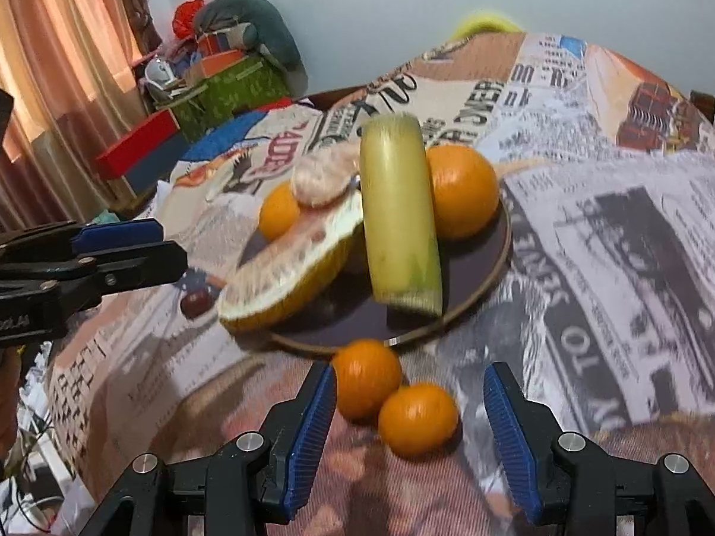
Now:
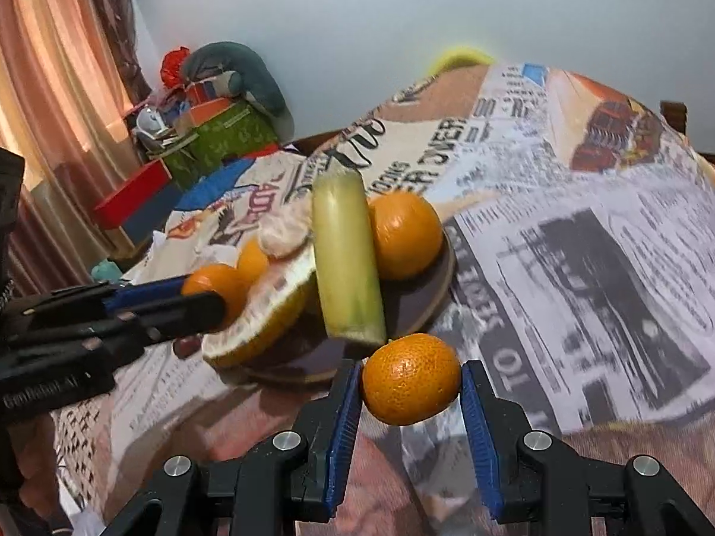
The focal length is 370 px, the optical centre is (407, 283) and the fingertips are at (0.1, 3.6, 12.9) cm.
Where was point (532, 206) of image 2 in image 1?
[586, 178]
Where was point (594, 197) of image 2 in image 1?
[646, 176]
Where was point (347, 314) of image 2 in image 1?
[404, 276]
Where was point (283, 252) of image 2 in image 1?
[321, 200]
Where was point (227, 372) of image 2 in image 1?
[246, 337]
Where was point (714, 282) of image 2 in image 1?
out of view
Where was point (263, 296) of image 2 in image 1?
[297, 250]
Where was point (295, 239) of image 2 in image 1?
[336, 187]
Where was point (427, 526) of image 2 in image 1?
[496, 527]
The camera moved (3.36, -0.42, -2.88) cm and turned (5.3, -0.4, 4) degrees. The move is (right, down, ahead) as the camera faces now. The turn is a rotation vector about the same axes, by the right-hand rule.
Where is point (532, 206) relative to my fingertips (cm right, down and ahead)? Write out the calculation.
Match in image 1: (586, 178)
Lens distortion: too large to triangulate
Depth by eye ≈ 29.5 cm
Right of the camera ≈ 10.5 cm
Down from the camera ≈ -6.5 cm
From the fingertips = (right, down, depth) - fingertips = (10.5, -6.5, 29.5) - (0.1, 3.6, 12.9) = (10.4, -10.1, 16.6) cm
Between the fingers? no
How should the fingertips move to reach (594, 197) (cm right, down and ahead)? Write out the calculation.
Match in image 1: (646, 176)
Lens distortion: too large to triangulate
Depth by eye ≈ 29.2 cm
Right of the camera ≈ 16.6 cm
Down from the camera ≈ -7.7 cm
From the fingertips = (right, down, depth) - fingertips = (16.6, -7.7, 29.2) - (0.1, 3.6, 12.9) = (16.5, -11.3, 16.3) cm
Between the fingers? no
